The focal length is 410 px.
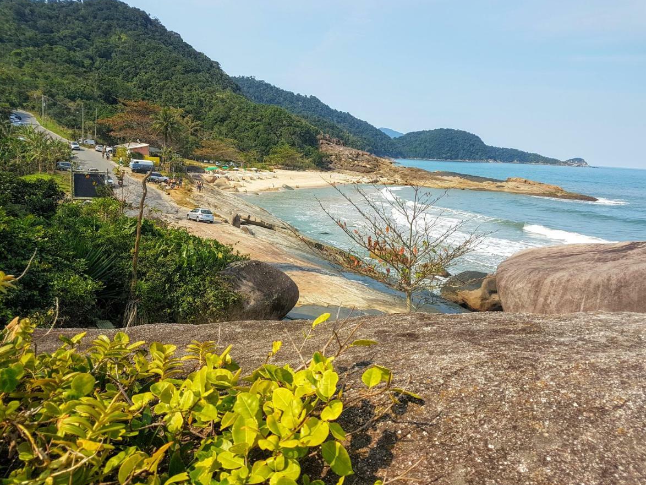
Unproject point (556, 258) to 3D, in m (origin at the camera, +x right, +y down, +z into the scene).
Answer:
(5.50, 0.38, 9.64)

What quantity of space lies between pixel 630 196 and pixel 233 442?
9895cm

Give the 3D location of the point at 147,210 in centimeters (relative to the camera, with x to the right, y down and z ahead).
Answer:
(-1049, -194, 2462)

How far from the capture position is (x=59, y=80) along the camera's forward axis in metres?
79.6

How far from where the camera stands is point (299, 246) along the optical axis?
25072 mm

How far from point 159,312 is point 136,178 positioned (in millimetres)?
34193

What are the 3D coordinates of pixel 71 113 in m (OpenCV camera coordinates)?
(-43.69, -22.47, 71.68)

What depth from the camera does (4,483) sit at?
96 cm

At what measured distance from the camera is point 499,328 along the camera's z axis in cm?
256

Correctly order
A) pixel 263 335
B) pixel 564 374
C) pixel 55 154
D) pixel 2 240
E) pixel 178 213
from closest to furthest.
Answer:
pixel 564 374 → pixel 263 335 → pixel 2 240 → pixel 178 213 → pixel 55 154

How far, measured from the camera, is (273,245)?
76.9ft

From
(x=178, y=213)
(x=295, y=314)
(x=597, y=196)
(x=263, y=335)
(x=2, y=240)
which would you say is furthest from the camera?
(x=597, y=196)

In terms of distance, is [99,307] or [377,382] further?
[99,307]

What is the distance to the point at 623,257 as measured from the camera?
26.8 feet

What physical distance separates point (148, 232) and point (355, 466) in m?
10.3

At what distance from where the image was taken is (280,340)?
2816mm

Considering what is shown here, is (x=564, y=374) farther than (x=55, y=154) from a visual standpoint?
No

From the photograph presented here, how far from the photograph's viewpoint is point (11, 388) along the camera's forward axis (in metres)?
1.12

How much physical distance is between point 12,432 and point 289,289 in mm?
9376

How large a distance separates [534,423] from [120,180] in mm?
20538

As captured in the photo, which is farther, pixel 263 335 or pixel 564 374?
pixel 263 335

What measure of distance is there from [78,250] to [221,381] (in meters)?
7.51

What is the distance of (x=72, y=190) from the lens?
21534 millimetres
